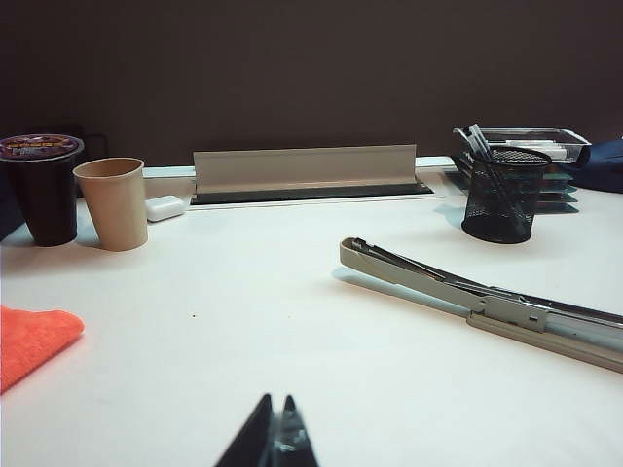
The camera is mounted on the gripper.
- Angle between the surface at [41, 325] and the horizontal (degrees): 23
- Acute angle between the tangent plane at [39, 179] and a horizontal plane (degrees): 79
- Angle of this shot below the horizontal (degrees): 26
